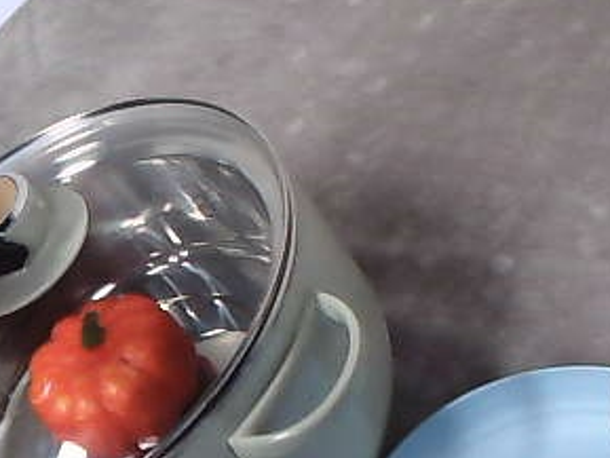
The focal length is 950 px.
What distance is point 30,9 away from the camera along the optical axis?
953 mm

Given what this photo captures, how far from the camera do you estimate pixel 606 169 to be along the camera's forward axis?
52.1 cm

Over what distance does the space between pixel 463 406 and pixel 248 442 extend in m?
0.125

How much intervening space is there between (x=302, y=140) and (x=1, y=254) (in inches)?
10.71

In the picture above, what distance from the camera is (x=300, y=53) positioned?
711 millimetres

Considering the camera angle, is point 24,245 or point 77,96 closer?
point 24,245

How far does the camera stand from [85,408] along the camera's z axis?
0.429 m

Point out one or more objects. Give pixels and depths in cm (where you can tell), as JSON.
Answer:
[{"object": "pumpkin", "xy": [112, 374], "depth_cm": 43.3}, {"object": "glass lid", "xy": [163, 220]}]

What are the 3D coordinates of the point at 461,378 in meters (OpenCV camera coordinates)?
(0.078, 0.074, 0.477)

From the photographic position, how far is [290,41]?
2.383 feet

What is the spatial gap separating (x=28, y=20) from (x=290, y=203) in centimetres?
62.5

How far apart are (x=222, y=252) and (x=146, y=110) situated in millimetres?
88

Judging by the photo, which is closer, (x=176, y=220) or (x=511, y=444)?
(x=511, y=444)

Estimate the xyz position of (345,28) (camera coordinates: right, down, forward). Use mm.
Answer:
(30, -151, 707)

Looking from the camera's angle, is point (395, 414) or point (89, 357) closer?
point (89, 357)

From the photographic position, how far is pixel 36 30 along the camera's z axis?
3.006 feet

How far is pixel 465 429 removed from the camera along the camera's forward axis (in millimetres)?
439

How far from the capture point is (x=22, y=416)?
0.504 metres
